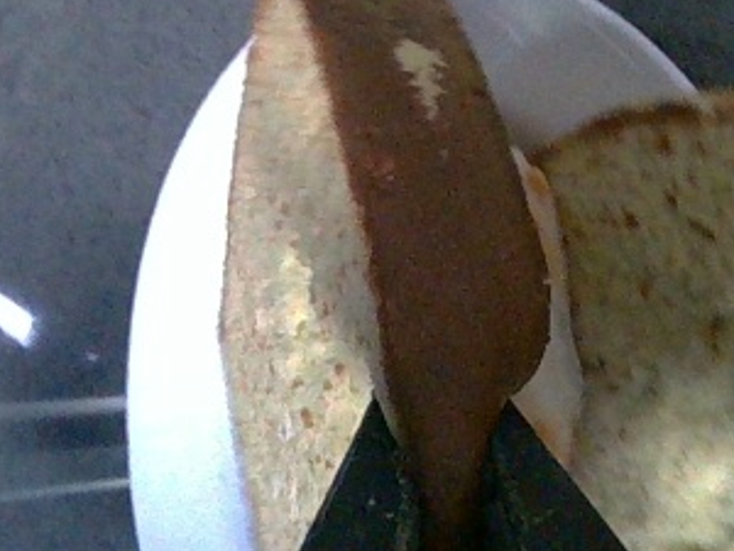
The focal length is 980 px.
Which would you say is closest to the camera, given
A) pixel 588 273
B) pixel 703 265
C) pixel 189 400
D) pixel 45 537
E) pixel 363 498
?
pixel 363 498

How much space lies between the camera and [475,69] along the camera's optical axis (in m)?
0.106

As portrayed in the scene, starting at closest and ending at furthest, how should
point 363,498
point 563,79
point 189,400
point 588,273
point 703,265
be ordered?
point 363,498, point 703,265, point 588,273, point 563,79, point 189,400

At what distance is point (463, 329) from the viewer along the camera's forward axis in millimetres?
90

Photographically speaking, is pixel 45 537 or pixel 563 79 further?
pixel 45 537

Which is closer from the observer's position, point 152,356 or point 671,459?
point 671,459

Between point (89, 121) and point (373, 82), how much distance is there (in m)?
0.317

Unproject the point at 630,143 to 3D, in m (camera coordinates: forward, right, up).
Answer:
(0.149, 0.041, 0.020)

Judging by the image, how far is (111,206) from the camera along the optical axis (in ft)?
1.228

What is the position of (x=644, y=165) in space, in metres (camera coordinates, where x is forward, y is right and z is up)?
(0.146, 0.042, 0.017)

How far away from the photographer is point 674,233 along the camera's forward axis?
14.0 centimetres

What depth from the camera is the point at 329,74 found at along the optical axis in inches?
3.92

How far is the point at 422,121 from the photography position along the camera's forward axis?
0.316 feet

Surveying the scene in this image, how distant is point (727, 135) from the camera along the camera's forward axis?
13.1cm

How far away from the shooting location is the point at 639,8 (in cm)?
19.2

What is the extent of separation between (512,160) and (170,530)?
21.7 centimetres

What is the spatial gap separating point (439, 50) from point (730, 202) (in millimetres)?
50

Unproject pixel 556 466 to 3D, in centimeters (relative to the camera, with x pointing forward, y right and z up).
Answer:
(8.6, 1.6, -1.6)

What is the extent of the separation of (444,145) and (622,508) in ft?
0.242

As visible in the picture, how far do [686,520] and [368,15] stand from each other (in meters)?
0.080

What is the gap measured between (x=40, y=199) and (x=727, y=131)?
35.2 cm

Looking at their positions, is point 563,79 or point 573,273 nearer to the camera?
point 573,273

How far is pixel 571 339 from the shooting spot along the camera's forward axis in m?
0.157
